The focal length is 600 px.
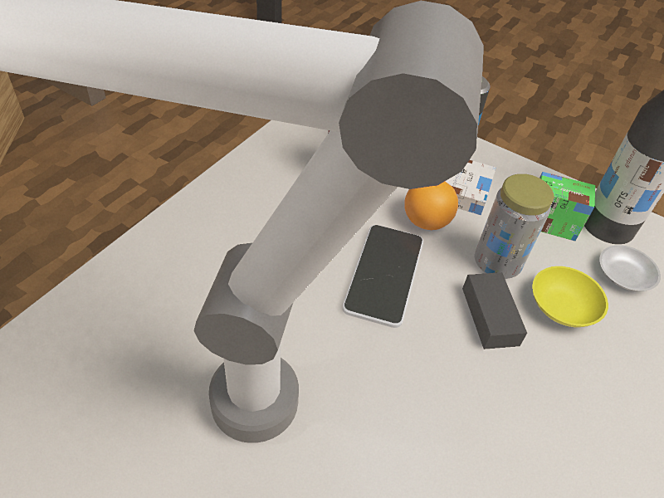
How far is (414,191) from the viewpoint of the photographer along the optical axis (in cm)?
80.0

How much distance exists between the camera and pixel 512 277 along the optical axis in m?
0.787

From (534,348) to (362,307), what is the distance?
212 mm

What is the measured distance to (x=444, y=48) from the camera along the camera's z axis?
0.297 metres

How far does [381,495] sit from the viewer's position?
1.922 ft

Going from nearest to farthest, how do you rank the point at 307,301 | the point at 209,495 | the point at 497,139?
the point at 209,495, the point at 307,301, the point at 497,139

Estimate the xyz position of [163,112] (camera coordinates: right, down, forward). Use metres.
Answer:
(-0.612, -0.497, 2.174)

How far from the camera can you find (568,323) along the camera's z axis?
2.331 feet

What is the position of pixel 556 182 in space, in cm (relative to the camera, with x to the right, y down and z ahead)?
(30.7, -9.1, 81.6)

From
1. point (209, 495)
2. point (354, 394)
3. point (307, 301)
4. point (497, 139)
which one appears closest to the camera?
point (209, 495)

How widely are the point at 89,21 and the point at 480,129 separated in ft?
6.702

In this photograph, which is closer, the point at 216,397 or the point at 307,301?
the point at 216,397

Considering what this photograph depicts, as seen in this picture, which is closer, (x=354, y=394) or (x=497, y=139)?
(x=354, y=394)

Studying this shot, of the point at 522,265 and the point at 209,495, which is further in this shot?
the point at 522,265

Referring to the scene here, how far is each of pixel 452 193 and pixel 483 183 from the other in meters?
0.093

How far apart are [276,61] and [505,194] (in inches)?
17.54

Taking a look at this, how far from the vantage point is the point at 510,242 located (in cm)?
72.7

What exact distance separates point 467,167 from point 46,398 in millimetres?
632

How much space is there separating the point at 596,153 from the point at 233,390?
6.559 feet

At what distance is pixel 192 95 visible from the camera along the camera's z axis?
347 millimetres

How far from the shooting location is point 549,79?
251.4cm

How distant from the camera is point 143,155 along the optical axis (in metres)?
2.008

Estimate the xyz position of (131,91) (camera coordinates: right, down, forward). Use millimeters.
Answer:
(-123, -96, 366)
